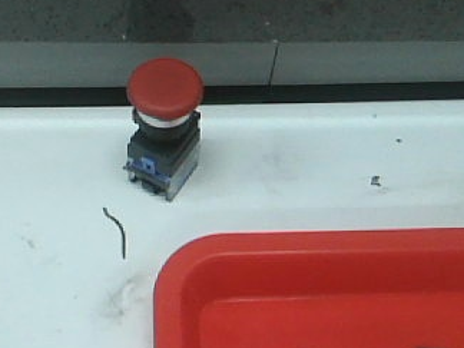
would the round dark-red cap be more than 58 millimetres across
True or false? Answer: false
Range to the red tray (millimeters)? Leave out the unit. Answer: 361
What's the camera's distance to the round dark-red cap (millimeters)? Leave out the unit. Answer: 348
